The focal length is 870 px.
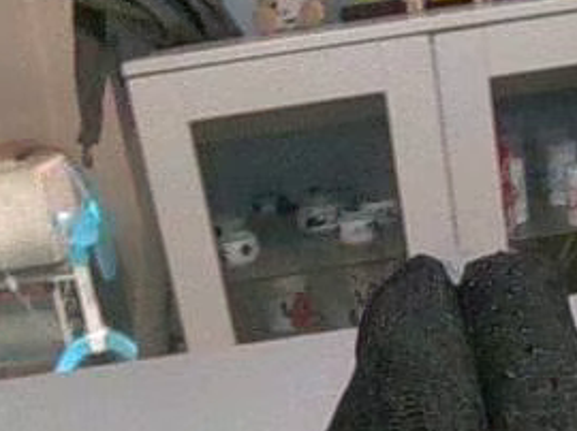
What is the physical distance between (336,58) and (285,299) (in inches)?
11.76

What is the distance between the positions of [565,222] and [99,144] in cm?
64.4

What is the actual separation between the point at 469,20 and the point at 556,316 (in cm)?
90.3

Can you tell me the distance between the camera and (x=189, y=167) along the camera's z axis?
3.189ft

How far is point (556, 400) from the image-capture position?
0.07 metres

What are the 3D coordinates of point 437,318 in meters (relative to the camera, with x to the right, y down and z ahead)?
(0.014, 0.010, 0.078)

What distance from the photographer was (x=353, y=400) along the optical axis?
0.07 m

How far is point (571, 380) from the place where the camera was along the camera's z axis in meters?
0.07

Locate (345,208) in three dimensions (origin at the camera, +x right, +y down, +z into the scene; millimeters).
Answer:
(70, -8, 1044)

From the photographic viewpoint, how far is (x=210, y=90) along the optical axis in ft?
3.12

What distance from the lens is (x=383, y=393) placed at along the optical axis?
0.231 ft

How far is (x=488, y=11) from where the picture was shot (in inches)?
36.95

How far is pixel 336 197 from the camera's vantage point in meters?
1.04

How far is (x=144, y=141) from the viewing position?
3.155ft

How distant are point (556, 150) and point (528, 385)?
98.6cm

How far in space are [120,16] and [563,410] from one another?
1.15 meters

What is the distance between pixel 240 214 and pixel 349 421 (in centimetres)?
96.8

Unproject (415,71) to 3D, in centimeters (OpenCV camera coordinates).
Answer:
(14.2, -15.9, 95.2)
